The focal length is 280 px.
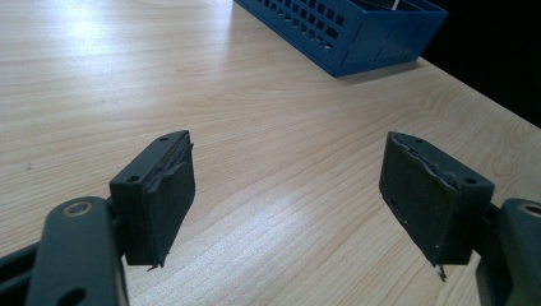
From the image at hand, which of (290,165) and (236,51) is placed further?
(236,51)

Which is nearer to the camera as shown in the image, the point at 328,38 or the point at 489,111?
the point at 328,38

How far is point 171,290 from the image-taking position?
14.8cm

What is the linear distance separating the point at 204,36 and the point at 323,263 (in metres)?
0.313

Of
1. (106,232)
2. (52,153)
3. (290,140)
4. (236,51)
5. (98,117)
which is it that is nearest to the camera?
(106,232)

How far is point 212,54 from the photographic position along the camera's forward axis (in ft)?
1.100

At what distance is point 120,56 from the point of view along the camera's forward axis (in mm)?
282

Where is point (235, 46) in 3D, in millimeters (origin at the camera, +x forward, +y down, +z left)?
(363, -140, 44)

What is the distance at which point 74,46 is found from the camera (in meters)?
0.275

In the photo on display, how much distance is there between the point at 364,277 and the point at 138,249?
0.514 ft

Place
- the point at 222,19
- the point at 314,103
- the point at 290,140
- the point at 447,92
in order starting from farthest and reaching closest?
the point at 447,92 → the point at 222,19 → the point at 314,103 → the point at 290,140

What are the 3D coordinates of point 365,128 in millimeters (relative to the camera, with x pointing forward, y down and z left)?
(308, -27, -108)

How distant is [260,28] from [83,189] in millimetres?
350

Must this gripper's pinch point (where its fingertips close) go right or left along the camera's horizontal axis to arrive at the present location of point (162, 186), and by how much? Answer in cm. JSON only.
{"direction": "left", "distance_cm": 4.0}

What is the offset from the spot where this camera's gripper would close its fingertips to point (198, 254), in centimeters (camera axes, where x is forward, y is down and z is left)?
(5.2, 5.4, 5.3)

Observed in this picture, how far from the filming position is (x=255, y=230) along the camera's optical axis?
0.186 metres

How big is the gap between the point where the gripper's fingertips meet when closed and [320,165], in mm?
139

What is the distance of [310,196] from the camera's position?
219 millimetres

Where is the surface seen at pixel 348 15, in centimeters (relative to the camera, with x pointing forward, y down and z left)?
(33.2, -16.5, -9.6)

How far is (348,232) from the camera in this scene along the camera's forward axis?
8.04 inches

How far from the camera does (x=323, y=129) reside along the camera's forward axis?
0.938 feet

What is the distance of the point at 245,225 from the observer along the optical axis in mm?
187

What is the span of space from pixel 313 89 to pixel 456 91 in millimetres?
290

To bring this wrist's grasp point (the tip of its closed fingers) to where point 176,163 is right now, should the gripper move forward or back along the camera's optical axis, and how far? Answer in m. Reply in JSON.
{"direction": "back", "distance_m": 0.026}

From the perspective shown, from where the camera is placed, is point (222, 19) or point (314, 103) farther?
point (222, 19)

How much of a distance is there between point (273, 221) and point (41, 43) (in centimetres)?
28.0

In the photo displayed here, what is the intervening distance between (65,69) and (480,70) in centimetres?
71.0
